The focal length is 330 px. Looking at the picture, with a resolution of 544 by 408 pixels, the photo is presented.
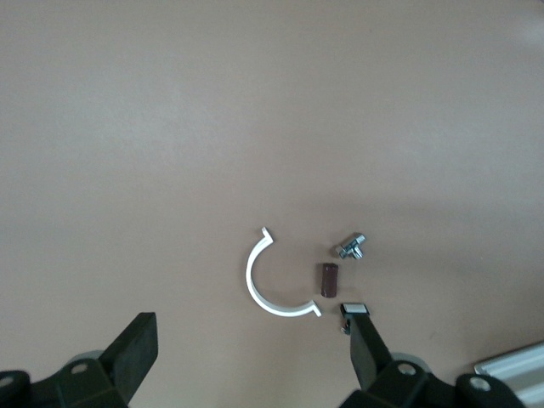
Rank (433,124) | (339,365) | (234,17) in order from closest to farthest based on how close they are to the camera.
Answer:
(234,17) → (433,124) → (339,365)

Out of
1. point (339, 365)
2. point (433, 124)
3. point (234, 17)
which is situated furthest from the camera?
point (339, 365)

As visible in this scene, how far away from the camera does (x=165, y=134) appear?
594 mm

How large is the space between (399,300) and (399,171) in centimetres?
25.8

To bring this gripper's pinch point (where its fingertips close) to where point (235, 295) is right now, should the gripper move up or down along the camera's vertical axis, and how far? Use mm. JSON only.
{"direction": "down", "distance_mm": 109}

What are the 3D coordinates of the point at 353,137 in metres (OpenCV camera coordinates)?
(0.145, -0.130, 0.609)

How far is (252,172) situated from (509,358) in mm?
643

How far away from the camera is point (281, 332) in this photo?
25.92 inches

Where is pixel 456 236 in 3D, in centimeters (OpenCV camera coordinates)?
(35.9, 5.7, 64.4)

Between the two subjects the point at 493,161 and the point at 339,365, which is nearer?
the point at 493,161

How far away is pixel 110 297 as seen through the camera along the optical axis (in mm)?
635

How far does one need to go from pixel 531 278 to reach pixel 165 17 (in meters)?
0.861

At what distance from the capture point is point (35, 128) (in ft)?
1.914

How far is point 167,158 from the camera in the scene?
601 mm

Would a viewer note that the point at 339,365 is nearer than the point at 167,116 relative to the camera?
No

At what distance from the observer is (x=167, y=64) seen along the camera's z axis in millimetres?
577

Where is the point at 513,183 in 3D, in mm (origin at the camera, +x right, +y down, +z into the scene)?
(464, -48, 633)

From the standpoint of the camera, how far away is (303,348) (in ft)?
2.182

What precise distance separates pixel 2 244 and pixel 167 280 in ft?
1.018

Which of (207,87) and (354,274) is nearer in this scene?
(207,87)

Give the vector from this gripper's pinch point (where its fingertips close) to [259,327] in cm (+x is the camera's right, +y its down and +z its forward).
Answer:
(-1.9, 17.7, 49.1)

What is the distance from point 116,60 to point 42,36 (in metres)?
0.129

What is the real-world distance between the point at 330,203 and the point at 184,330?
1.247 feet

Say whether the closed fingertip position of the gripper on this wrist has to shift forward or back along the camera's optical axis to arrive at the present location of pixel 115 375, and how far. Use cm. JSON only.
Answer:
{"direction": "back", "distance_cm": 4.9}

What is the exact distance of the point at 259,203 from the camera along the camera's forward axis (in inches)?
24.39

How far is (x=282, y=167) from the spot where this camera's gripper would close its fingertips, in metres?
0.468

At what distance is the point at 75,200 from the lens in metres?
0.605
